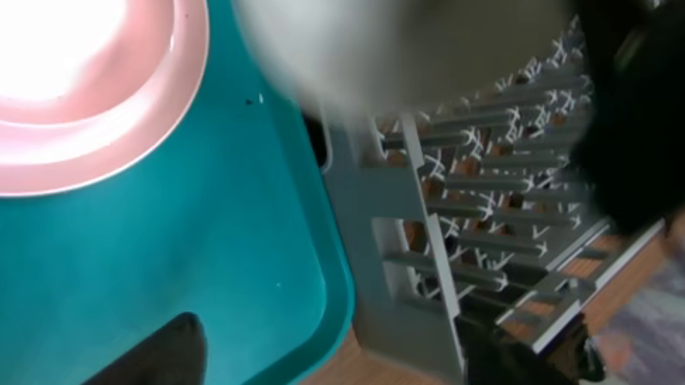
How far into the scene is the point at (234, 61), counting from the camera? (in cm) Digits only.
29.6

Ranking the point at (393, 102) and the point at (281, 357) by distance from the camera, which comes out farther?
point at (281, 357)

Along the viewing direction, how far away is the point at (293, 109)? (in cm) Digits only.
31.0

